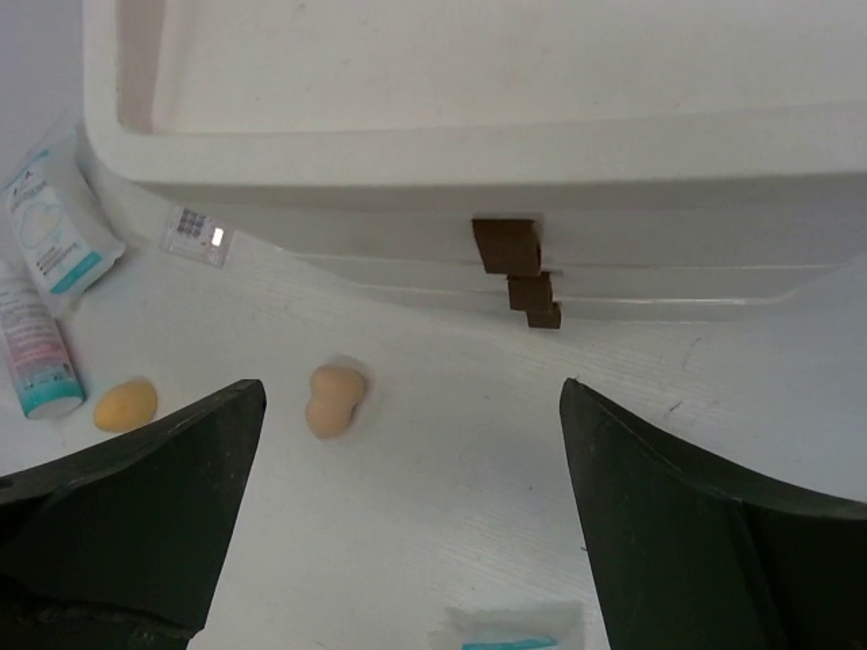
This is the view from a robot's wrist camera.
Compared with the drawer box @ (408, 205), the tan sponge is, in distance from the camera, farther.
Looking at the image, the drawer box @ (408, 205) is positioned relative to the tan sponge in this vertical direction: up.
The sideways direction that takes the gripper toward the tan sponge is left.
